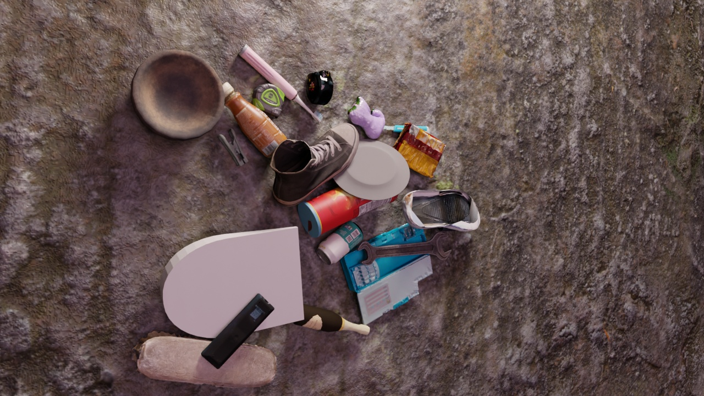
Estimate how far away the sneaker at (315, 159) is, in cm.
103.4
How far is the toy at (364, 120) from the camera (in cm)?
116.0
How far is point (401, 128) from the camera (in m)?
1.218
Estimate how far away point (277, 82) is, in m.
1.047
